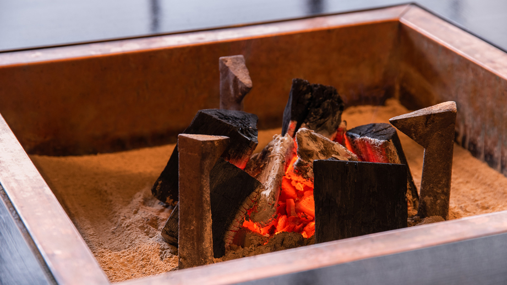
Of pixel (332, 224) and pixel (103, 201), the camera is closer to pixel (332, 224).
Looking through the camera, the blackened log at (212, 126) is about 65.3 cm away.
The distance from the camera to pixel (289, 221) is 64.8 cm.
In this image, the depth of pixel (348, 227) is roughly 58.8 cm.
